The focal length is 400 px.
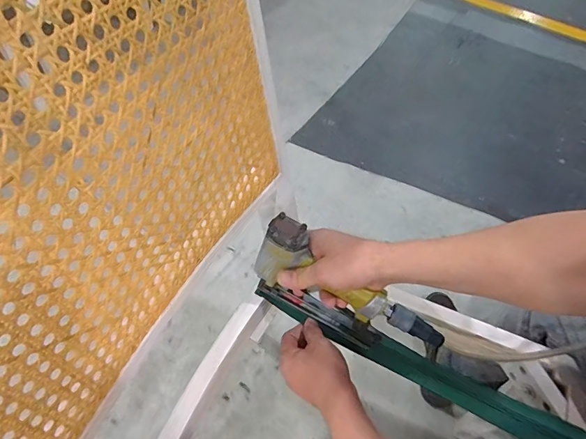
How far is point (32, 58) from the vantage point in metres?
0.21

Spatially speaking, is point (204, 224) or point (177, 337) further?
point (177, 337)

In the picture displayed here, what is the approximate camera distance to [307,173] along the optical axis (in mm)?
1280

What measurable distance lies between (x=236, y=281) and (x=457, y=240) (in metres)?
0.73

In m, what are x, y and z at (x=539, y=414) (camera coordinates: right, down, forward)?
(0.309, 0.245, 0.503)

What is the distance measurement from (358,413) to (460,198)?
3.356ft

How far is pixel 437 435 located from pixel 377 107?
1.18 m

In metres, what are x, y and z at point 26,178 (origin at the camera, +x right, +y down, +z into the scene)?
(-0.148, -0.023, 0.223)

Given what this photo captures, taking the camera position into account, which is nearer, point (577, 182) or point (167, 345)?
point (167, 345)

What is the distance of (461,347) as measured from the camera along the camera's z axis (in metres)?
0.57

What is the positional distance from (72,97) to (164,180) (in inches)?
3.91

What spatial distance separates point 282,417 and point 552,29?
221.6 centimetres

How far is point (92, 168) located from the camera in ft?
0.85

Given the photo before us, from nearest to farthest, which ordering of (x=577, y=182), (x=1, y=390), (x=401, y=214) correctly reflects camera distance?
(x=1, y=390) < (x=401, y=214) < (x=577, y=182)

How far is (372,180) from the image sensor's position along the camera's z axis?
1306 millimetres

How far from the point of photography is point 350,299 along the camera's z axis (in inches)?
19.91

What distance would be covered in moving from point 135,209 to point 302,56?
153.6 centimetres

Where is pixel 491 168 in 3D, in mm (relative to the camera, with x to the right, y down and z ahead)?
(665, -172, 1343)

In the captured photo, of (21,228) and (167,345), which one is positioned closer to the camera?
(21,228)

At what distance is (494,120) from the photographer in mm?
1579

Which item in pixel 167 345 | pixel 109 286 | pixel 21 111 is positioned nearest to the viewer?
pixel 21 111

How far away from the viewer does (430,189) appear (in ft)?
4.33

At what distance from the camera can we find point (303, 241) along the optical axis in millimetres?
481
